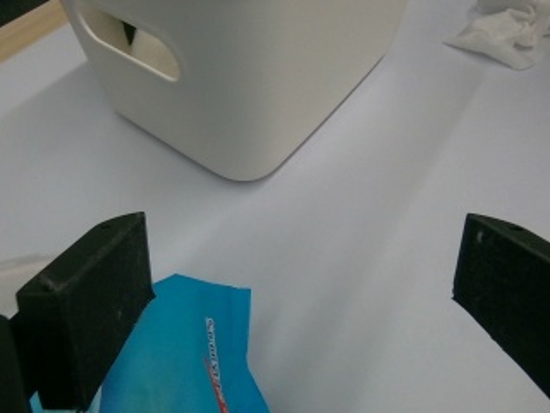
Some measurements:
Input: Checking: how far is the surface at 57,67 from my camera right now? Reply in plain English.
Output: The range from the camera to the surface at 57,67 is 13.9 in.
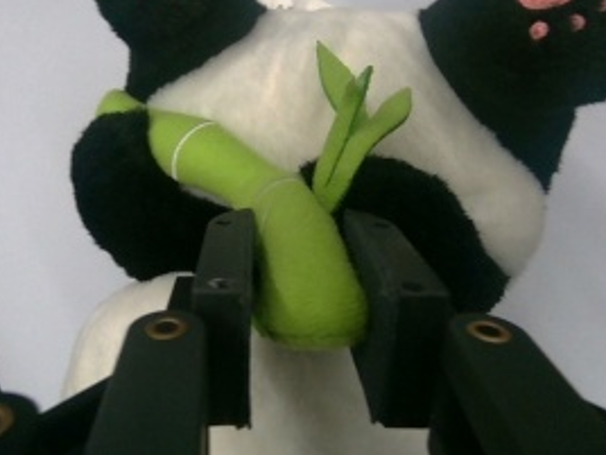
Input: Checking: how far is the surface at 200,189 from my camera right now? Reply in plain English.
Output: The range from the camera to the surface at 200,189 is 5.7 in.
